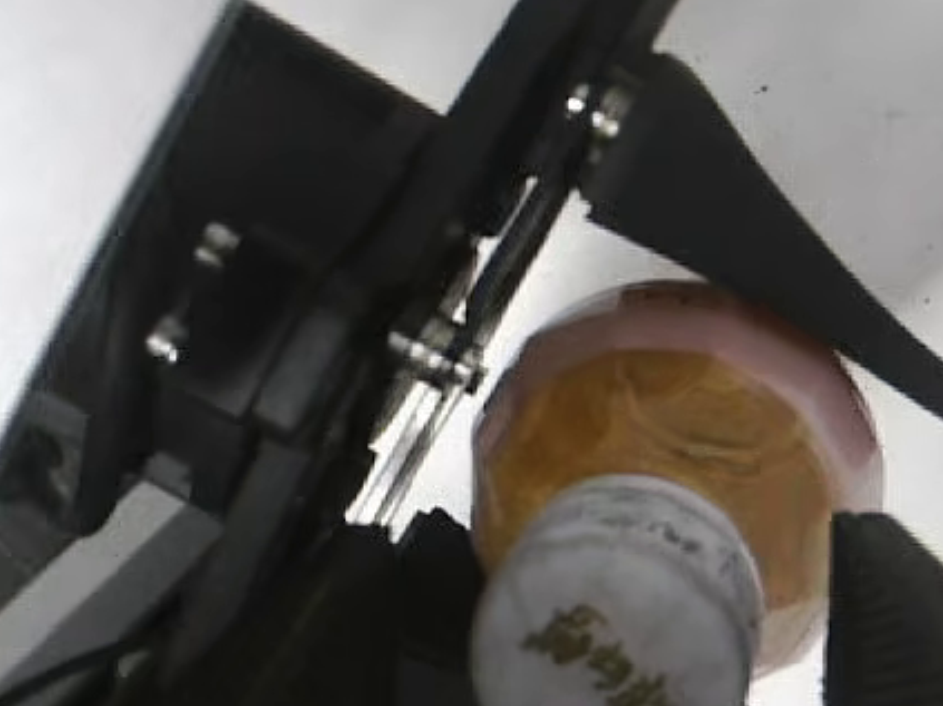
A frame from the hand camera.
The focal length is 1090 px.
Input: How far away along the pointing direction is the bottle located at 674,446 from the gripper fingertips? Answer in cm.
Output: 2.5 cm along the approach axis.
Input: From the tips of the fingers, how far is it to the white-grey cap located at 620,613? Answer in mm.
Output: Around 17 mm, I'd say.
